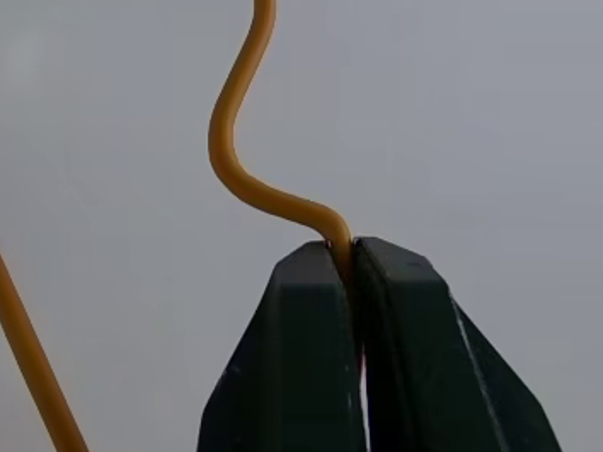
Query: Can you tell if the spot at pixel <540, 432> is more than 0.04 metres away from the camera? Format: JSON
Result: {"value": true}
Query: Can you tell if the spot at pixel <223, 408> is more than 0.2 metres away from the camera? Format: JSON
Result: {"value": false}
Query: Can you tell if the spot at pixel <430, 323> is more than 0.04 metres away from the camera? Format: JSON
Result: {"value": true}
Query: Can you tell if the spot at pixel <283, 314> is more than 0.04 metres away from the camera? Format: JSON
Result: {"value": true}
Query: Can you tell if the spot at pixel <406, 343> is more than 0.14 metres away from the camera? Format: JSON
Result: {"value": false}
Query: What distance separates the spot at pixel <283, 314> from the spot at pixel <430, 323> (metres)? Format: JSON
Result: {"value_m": 0.016}
